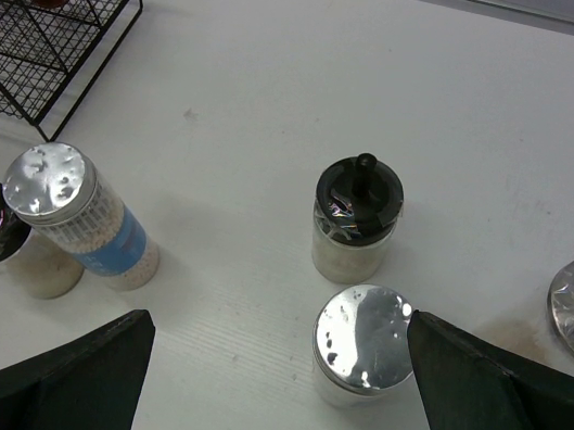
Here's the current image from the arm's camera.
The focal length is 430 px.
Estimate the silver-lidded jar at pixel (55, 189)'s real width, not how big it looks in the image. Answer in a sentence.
To grasp the silver-lidded jar at pixel (55, 189), the gripper must open about 5.3 centimetres.
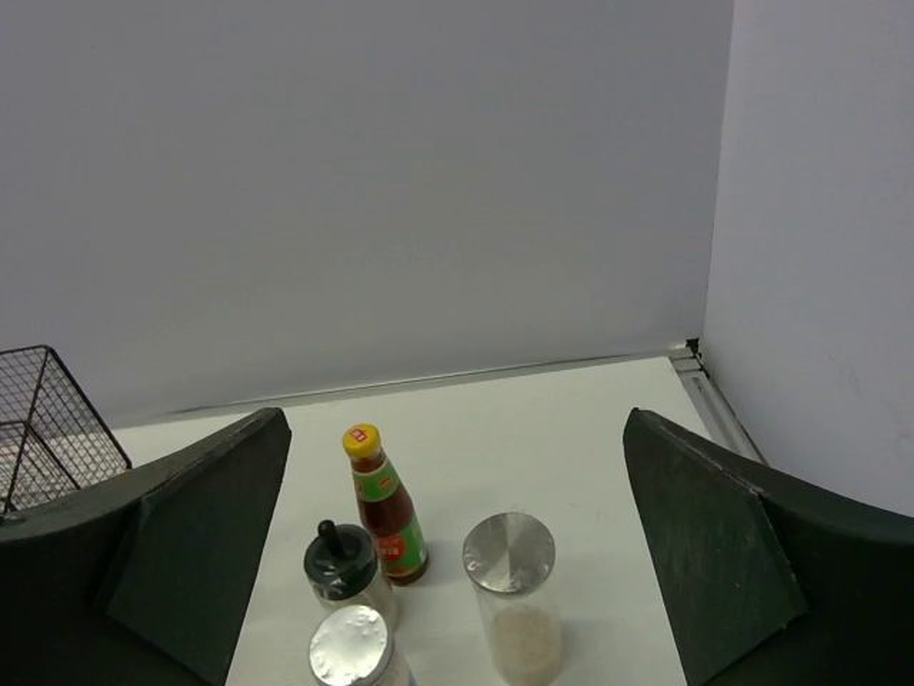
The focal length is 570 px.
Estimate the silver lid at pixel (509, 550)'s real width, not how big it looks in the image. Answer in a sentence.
To grasp the silver lid at pixel (509, 550), the gripper must open about 6.7 centimetres.
